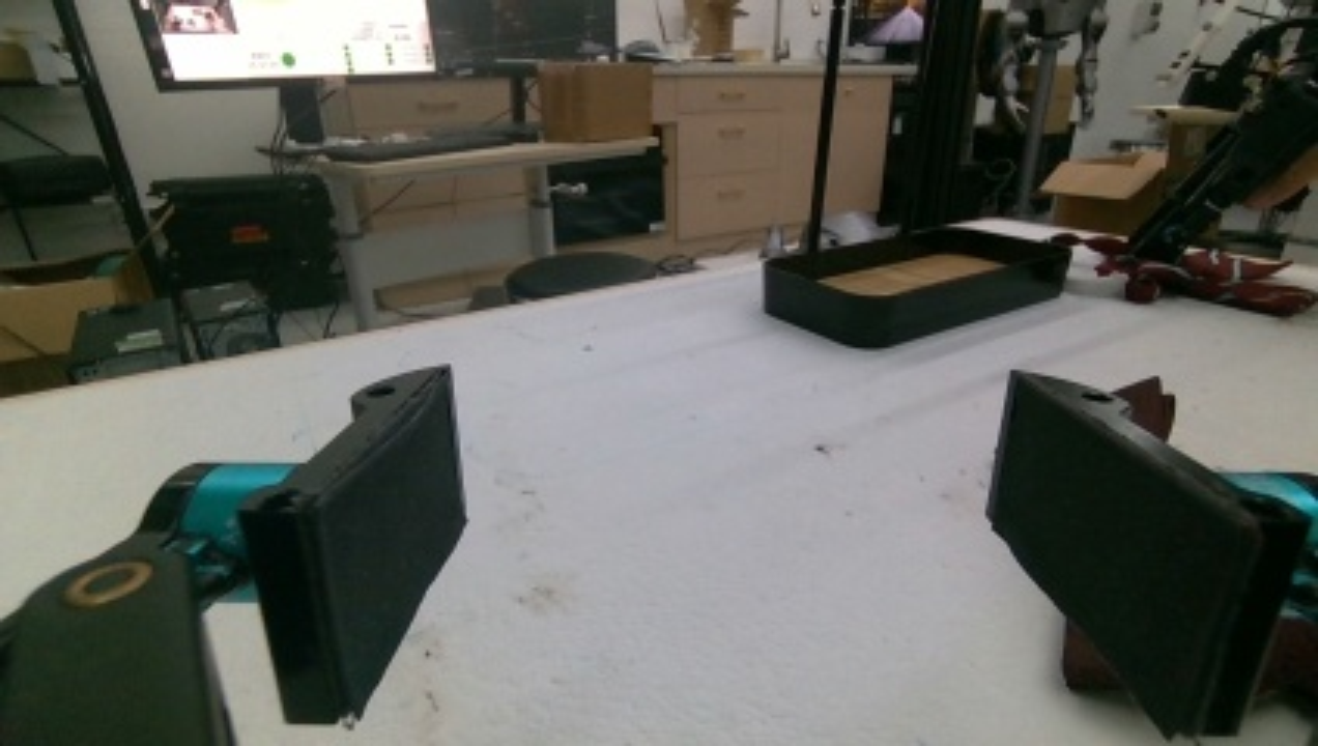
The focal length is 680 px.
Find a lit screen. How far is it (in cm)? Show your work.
Position in the image: (287, 35)
Endpoints: (163, 41), (430, 41)
Size in the image = 430 - 163 = 267 px
Physical size ≈ 55.0 cm
Depth = focal length · physical size / size in the image = 680 · 55.0 / 267 = 140.1 cm
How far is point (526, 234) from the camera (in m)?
2.070
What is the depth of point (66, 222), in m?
2.296
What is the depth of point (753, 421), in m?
0.292
